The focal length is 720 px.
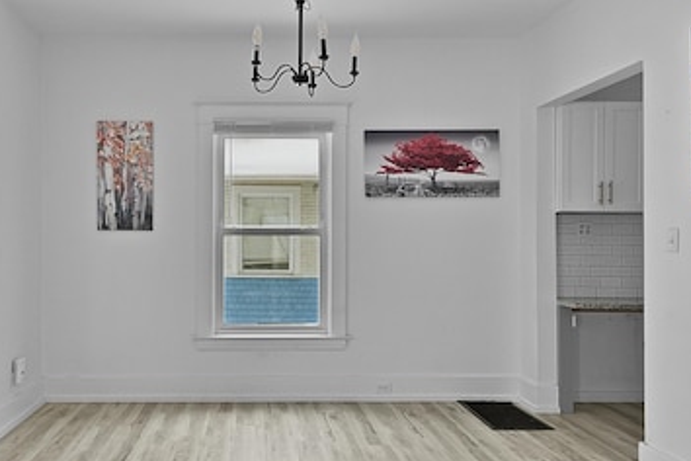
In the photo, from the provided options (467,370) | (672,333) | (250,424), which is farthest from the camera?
(467,370)

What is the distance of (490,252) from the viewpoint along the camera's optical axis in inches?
220

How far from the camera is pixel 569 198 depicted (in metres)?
5.28

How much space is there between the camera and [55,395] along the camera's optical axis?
5.16m

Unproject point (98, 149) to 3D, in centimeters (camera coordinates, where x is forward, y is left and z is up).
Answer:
(521, 185, 61)

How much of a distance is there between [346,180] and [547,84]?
61.0 inches

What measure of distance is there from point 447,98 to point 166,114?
6.97 feet

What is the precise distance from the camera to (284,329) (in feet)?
17.9

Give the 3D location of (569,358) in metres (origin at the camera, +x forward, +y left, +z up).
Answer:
(5.33, -1.57, -0.91)

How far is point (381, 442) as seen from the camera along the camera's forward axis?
437 centimetres

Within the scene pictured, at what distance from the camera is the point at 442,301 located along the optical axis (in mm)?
5548

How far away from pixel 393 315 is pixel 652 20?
2.67 meters

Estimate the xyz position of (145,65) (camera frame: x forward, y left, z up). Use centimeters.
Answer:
(528, 151, 124)

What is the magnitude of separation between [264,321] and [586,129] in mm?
2690

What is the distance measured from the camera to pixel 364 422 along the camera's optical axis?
4.83 m

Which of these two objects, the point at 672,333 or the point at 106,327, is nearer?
the point at 672,333

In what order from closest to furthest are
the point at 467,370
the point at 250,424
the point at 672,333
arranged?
the point at 672,333, the point at 250,424, the point at 467,370

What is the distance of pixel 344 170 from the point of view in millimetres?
5463

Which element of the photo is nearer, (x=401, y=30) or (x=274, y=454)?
(x=274, y=454)

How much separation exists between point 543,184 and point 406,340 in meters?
1.51

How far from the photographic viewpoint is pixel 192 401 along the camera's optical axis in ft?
17.3

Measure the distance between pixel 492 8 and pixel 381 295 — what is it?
217 centimetres
